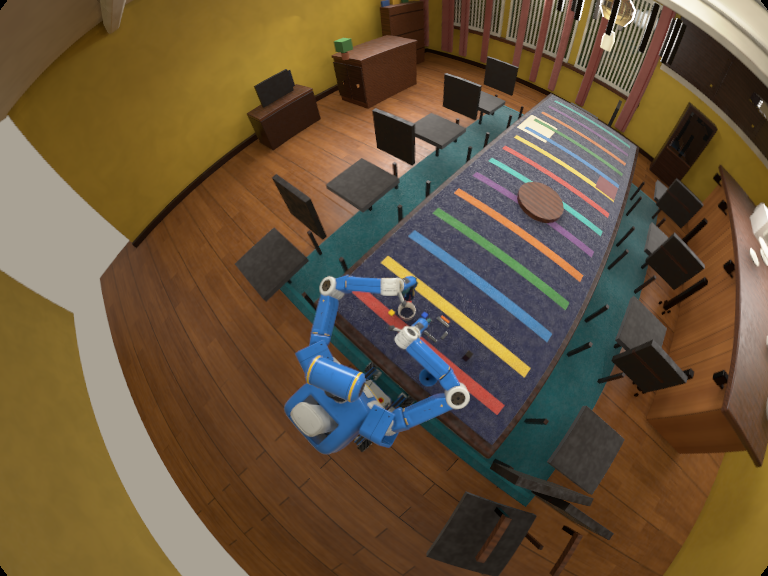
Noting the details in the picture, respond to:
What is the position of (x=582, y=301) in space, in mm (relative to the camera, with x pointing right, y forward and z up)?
(1365, 1637, -93)

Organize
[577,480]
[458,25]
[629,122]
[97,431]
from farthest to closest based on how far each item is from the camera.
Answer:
[458,25], [629,122], [97,431], [577,480]

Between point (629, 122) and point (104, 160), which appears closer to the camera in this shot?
point (104, 160)

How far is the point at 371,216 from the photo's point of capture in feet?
9.73

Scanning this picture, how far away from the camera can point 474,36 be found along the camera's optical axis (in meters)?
4.03

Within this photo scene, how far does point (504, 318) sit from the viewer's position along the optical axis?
64.89 inches

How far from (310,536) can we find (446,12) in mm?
8098

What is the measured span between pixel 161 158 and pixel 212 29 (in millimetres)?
1943

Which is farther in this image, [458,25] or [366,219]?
[458,25]

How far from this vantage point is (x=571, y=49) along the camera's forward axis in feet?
9.61

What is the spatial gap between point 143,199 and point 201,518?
13.685ft

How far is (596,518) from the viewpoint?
1.49m

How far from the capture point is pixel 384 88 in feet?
12.64

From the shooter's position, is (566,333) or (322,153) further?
(322,153)

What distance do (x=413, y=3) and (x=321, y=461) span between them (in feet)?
22.69

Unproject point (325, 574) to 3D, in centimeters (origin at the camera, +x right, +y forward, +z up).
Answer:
(-50.7, 154.3, -248.1)

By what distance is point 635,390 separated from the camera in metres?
1.94

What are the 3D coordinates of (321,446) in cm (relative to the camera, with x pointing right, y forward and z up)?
(-25.9, 103.8, -65.6)

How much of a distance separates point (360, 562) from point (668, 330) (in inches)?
156.29

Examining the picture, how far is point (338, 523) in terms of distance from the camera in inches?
69.94

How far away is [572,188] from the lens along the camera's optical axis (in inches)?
80.69

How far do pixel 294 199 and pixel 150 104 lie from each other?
2.89 m

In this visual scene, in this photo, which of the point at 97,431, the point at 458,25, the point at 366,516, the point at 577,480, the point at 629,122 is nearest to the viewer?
the point at 577,480
